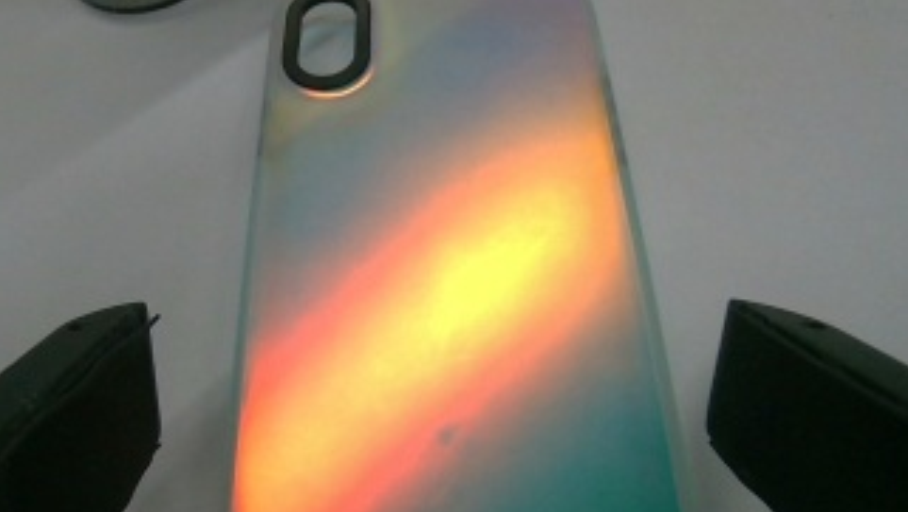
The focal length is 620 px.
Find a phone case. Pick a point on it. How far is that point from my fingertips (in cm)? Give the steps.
Where the fingertips would meet: pixel (418, 332), depth: about 11.4 cm
Phone case: pixel (456, 335), depth: about 11.8 cm
Forward = object depth - fingertip depth = 11.8 - 11.4 = 0.4 cm
Right of the fingertips: about 0.8 cm
Down from the fingertips: about 0.1 cm
Distance = sqrt(forward^2 + right^2 + down^2) = sqrt(0.4^2 + 0.8^2 + 0.1^2) = 0.9 cm
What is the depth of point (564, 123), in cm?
13.9
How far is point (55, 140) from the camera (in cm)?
14.3
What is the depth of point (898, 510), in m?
0.063
